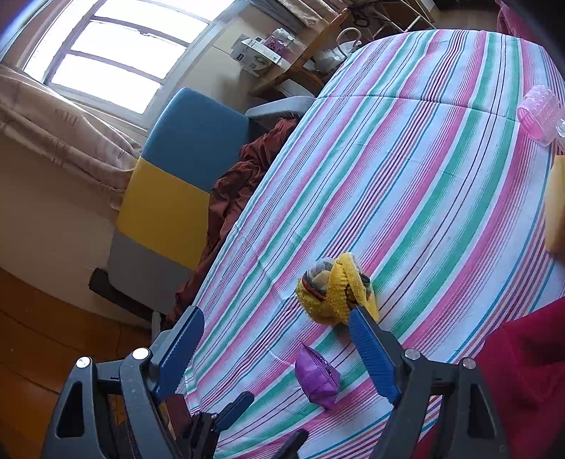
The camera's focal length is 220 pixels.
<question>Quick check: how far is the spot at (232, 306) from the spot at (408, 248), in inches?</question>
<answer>approx. 12 in</answer>
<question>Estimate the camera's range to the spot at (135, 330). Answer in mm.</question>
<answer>approx. 1307 mm</answer>
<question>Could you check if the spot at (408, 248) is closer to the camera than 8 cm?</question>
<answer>nope</answer>
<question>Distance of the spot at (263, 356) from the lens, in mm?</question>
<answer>approx. 256 mm</answer>
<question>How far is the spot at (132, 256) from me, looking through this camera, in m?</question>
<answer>approx. 0.94 m</answer>
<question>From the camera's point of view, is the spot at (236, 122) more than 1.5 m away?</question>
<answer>nope</answer>
